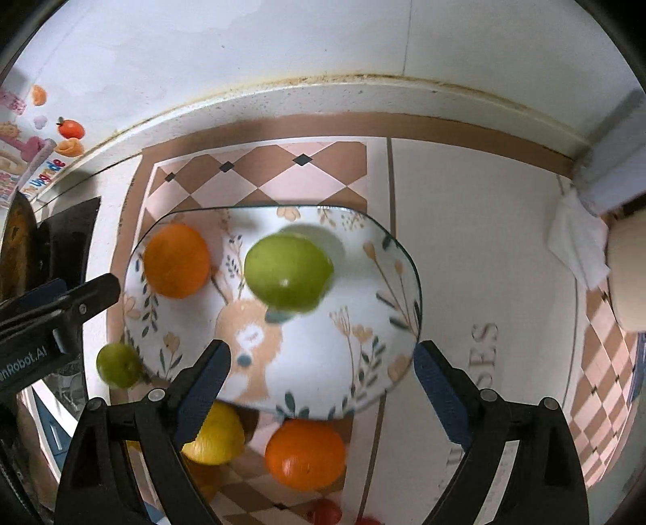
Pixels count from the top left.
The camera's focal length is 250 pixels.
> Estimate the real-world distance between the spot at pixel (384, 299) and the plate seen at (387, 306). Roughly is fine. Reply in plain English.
Straight-line distance, the spot at pixel (384, 299) to the plate seen at (387, 306): 6 mm.
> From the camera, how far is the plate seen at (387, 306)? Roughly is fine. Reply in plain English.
The z-distance from the camera to the plate seen at (387, 306) is 176 mm.
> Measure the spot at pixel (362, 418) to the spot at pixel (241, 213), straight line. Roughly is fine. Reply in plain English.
distance from the spot at pixel (362, 418) to the spot at pixel (241, 213) is roughly 194 mm
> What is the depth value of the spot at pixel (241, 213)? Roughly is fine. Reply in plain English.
The camera sees the spot at pixel (241, 213) at a depth of 190 mm.
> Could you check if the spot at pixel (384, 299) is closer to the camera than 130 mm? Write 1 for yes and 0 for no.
0
